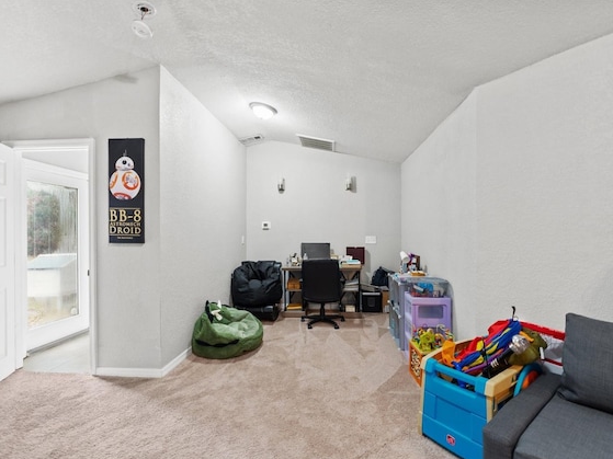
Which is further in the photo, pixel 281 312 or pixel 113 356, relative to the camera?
pixel 281 312

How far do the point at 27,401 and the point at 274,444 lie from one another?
1.96 meters

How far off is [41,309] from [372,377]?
3797mm

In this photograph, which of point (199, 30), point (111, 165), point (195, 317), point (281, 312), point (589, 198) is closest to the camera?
point (589, 198)

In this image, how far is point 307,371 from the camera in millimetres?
2627

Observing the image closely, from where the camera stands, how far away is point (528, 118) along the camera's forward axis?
1923 millimetres

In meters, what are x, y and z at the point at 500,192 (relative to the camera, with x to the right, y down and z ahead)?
(1.42, -0.27, 2.06)

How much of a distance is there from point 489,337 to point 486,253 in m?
0.65

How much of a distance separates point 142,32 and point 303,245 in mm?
3348

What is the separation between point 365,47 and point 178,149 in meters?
1.93

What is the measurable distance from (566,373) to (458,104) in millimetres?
2113

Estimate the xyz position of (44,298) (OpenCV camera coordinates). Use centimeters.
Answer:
(-308, 81, 348)

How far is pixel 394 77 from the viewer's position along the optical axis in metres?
2.24

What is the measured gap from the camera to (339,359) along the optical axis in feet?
9.40

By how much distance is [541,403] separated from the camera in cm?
140

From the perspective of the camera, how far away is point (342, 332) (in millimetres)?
3653

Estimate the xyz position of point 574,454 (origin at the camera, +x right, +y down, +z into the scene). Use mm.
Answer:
(1032, 867, 1079)

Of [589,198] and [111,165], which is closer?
[589,198]

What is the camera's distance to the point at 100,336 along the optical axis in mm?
2592

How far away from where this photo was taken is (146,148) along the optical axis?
2.57m

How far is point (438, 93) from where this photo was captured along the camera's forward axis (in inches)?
93.2

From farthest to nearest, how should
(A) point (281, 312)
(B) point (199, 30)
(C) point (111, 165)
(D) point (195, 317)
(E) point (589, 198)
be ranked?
(A) point (281, 312) → (D) point (195, 317) → (C) point (111, 165) → (B) point (199, 30) → (E) point (589, 198)
